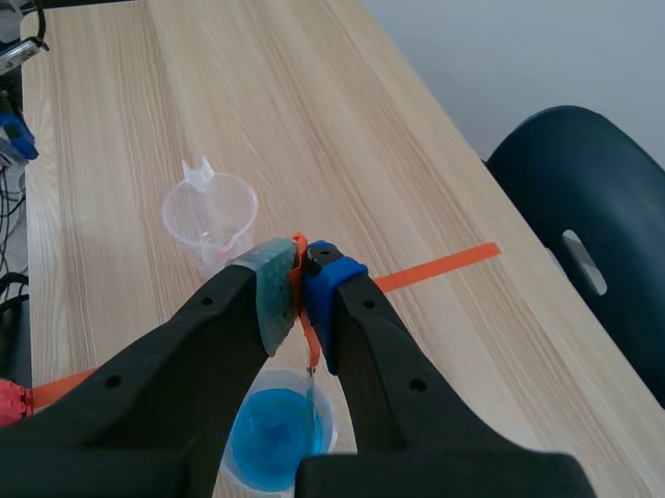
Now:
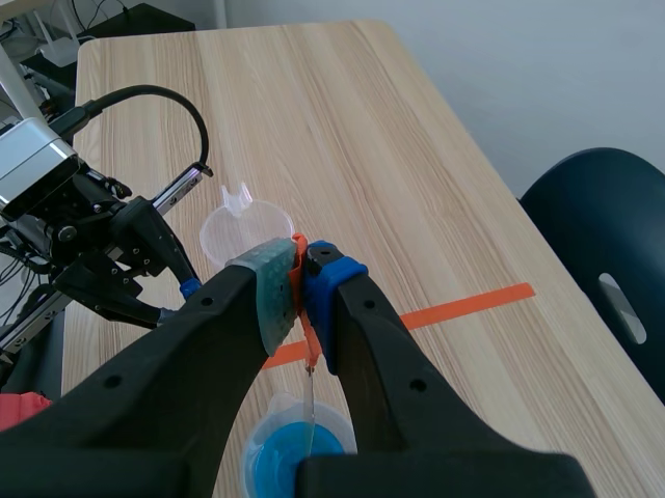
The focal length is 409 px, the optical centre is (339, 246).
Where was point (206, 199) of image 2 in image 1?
[166, 175]
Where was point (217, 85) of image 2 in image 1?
[174, 56]
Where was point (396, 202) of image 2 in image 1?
[362, 169]
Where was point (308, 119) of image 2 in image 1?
[270, 89]
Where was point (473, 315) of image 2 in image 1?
[440, 276]
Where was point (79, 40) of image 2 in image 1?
[22, 13]
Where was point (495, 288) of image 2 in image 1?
[461, 249]
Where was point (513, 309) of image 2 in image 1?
[480, 268]
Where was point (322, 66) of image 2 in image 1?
[282, 33]
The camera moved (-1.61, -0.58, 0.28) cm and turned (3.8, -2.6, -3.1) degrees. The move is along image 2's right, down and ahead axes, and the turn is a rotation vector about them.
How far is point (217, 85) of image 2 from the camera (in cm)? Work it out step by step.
Match in image 1: (174, 56)
Lens distortion: small
Corrected for the turn = (174, 56) rotated by (-3.8, 2.6, 3.1) degrees = (209, 83)
Shift in x = 209 - 217 = -8 px, too small to triangulate
Depth ~ 68.3 cm
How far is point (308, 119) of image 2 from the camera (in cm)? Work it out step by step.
Match in image 1: (270, 89)
Lens distortion: small
Corrected for the turn = (270, 89) rotated by (-3.8, 2.6, 3.1) degrees = (298, 117)
Shift in x = 298 - 308 = -10 px
Pixels from centre = 298 - 339 = -41 px
Depth = (focal length * move right - pixels from centre * move ahead) / shift = (409 * (-1.61) - (-41) * 0.28) / (-10) = (-658.49 - (-11.48)) / (-10) = -647.01 / (-10) = 64.7 cm
